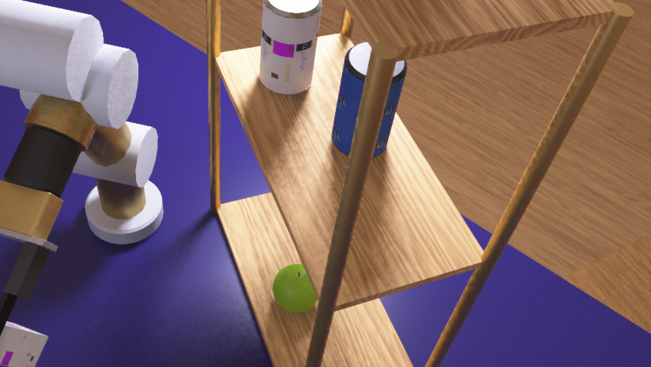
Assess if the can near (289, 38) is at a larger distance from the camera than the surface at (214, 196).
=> No
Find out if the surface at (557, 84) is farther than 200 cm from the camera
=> Yes
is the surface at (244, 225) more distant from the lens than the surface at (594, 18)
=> Yes
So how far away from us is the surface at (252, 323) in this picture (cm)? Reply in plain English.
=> Close to 99.6 cm.
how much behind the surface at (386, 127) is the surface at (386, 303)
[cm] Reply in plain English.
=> The gap is 29.2 cm.
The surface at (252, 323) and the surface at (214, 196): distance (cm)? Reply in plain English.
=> Roughly 21.2 cm in a straight line.
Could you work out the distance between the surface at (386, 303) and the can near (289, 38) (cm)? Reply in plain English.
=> 46.2 cm
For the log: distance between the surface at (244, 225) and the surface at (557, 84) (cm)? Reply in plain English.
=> Close to 207.9 cm.
